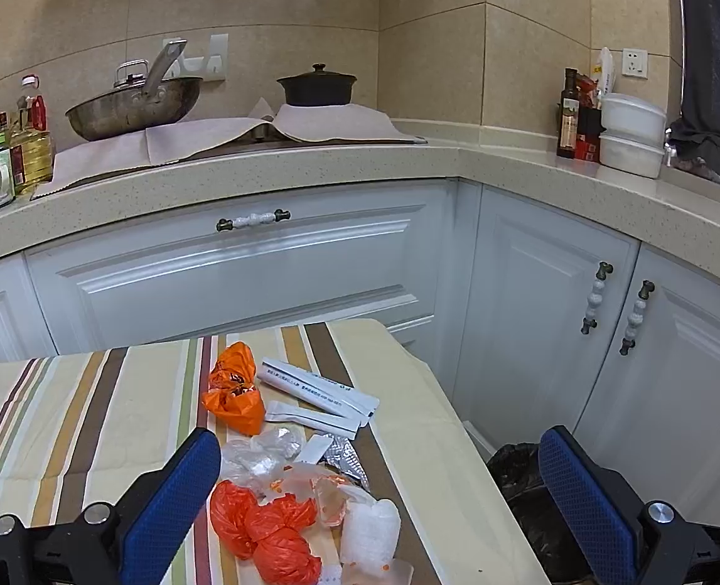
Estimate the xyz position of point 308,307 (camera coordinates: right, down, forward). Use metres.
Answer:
(-0.097, 0.028, 0.724)

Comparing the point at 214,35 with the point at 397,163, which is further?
the point at 214,35

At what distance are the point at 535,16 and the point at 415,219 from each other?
66.7 centimetres

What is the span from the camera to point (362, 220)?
0.703 meters

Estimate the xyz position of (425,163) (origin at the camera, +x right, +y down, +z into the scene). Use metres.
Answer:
(0.118, -0.241, 0.686)

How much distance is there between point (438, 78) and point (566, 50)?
0.395 m

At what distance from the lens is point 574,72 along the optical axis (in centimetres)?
73.7

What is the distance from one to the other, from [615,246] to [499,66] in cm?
55.3

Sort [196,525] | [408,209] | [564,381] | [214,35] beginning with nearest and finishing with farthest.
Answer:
[196,525]
[564,381]
[408,209]
[214,35]

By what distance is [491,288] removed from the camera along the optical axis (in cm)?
74.6

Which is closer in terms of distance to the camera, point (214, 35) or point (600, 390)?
point (600, 390)

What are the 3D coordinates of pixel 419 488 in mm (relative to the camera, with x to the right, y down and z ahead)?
(48, 161, 289)

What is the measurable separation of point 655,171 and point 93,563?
1088 millimetres

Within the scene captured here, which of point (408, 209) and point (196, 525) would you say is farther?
point (408, 209)

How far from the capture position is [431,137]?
92.8cm

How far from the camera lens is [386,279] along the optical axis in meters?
0.784

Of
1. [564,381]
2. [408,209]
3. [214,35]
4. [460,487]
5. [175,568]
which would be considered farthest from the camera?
[214,35]

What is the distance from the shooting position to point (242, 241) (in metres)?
0.614

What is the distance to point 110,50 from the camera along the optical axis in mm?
750

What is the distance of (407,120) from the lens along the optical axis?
1057 millimetres

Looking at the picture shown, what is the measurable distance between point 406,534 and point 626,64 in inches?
48.42

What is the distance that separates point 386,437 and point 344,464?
5.9 cm

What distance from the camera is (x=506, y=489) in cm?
58.1
